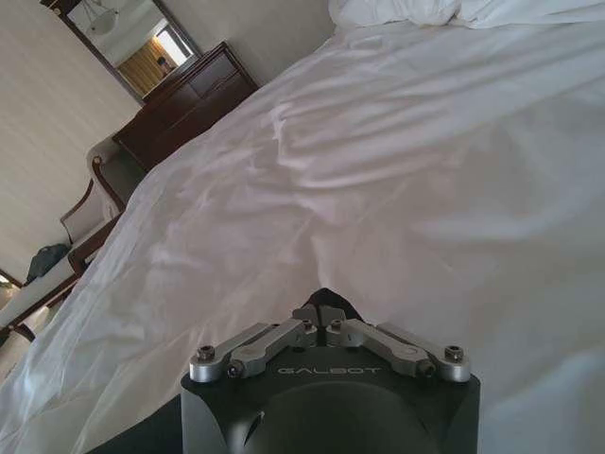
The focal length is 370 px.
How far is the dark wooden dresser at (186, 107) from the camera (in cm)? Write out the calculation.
Actual size ≈ 113.1 cm
Opposite edges: (130, 153), (240, 64)
Apparent size = √((240 − 130)² + (153 − 64)²) = 141 px
Distance from the camera = focal length × actual size ÷ apparent size = 370 × 113.1 ÷ 141 = 296.8 cm
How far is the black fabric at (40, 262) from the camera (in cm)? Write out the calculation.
Actual size ≈ 45.1 cm
Opposite edges: (27, 275), (62, 244)
Apparent size = √((62 − 27)² + (275 − 244)²) = 47 px
Distance from the camera = focal length × actual size ÷ apparent size = 370 × 45.1 ÷ 47 = 355.0 cm
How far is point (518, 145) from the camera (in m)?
0.277
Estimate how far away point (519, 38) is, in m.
0.399
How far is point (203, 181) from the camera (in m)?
0.858
